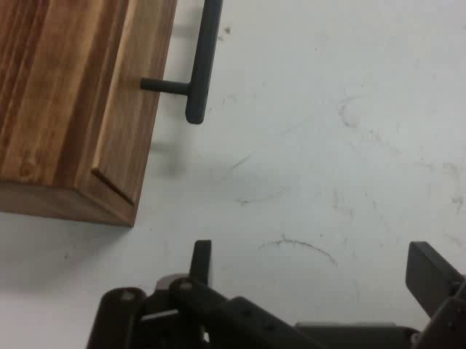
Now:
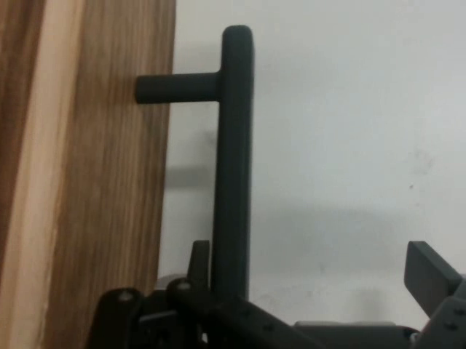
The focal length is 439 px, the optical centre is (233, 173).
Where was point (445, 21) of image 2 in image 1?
out of view
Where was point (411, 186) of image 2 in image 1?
[316, 47]
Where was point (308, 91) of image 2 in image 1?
out of view
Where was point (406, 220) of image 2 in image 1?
[311, 64]
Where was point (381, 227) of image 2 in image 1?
[298, 66]
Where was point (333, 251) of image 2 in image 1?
[270, 76]
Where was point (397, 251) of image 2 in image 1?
[304, 78]
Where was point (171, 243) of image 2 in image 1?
[178, 64]
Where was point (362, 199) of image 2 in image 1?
[289, 51]
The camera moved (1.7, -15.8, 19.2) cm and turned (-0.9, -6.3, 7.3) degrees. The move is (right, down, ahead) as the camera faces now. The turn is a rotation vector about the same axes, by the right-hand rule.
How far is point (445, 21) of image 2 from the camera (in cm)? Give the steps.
Match in image 1: out of view, so can't triangulate
Estimated depth ≈ 27.1 cm
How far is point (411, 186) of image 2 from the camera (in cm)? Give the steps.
Match in image 1: (316, 47)
Lens distortion: small
Without the rotation = (316, 47) rotated by (0.9, 6.3, -7.3) degrees = (350, 23)
Parallax in y = 23 - 186 = -163 px
Pixels from centre = 23 - 173 = -150 px
Depth = (focal length × move down - pixels from centre × move ahead) / parallax = (439 × (-15.8) - (-150) × 19.2) / (-163) = (-6936.2 - (-2880)) / (-163) = -4056.2 / (-163) = 24.9 cm
